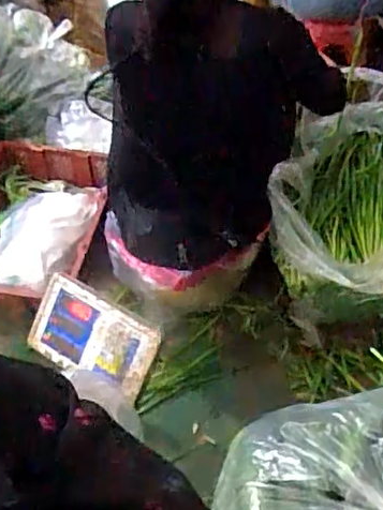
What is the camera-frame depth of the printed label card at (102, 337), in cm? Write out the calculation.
Edges: (37, 308), (152, 363)
Real size parallel to the image plane ≈ 22.0 cm
Size in pixels = √((152 - 37)² + (363 - 308)²) = 127 px
Focal length ≈ 610 px
Depth = focal length · real size / size in pixels = 610 · 22.0 / 127 = 105.7 cm
